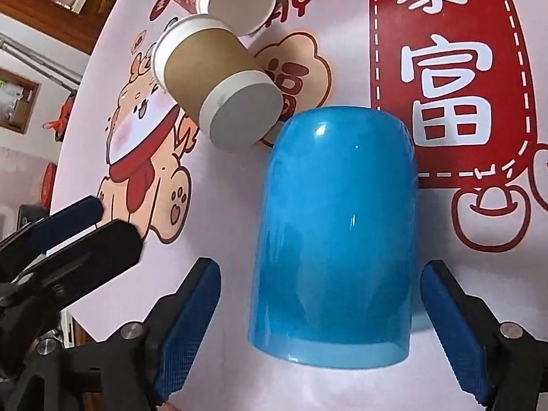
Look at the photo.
1. If a second camera were placed far out along the first camera's view direction, facing back at it, which object would it see as closer, the brown paper cup at x=201, y=62 or the blue cup at x=333, y=274?
the brown paper cup
2. If you traced a finger across the picture starting from its left side, would it hit the brown paper cup at x=201, y=62 after the blue cup at x=333, y=274?
no
3. After an up-down flip of the picture, where would the blue cup at x=333, y=274 sit relative to the brown paper cup at x=201, y=62: left or right?
right
